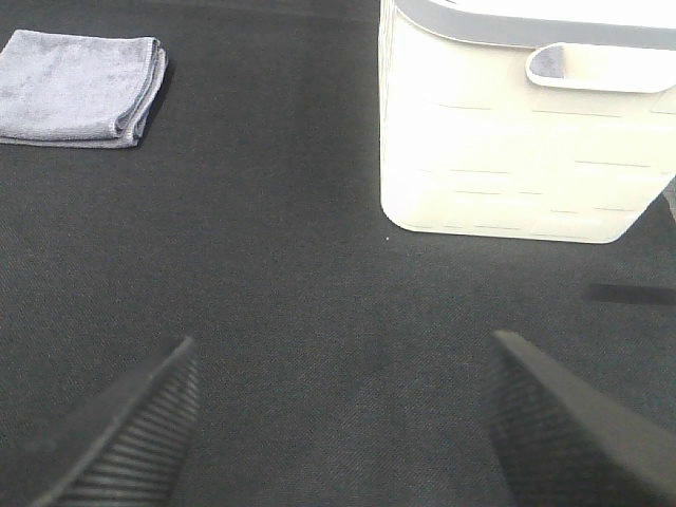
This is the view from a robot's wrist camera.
depth from camera for pixel (223, 452)
340 millimeters.
depth from camera for pixel (420, 405)
366 millimeters.
depth from camera for pixel (515, 199)
415 millimeters.
depth from camera for pixel (293, 289)
419 millimeters.
